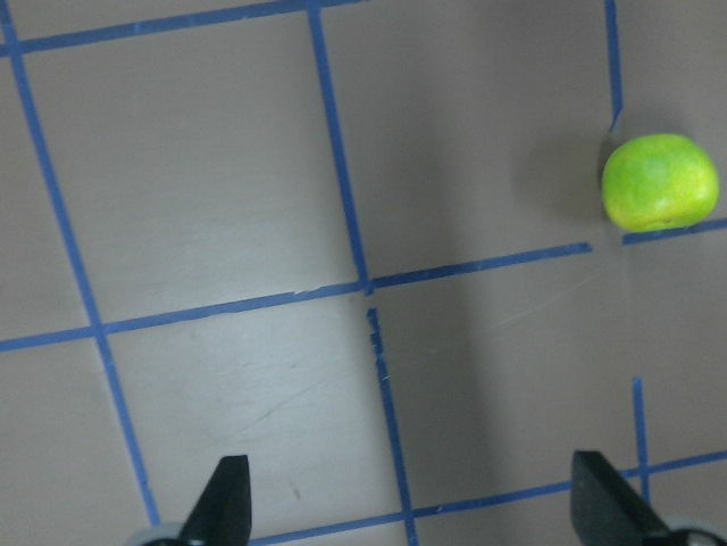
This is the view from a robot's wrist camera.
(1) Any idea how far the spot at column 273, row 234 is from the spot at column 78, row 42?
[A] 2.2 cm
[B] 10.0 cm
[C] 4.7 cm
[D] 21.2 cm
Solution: D
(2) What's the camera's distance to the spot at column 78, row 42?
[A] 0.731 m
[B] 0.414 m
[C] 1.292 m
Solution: B
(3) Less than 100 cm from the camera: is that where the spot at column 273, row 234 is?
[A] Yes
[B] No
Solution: A
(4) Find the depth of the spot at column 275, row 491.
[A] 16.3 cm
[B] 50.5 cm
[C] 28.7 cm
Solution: B
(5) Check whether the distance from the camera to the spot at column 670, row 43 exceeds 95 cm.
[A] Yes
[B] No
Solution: B
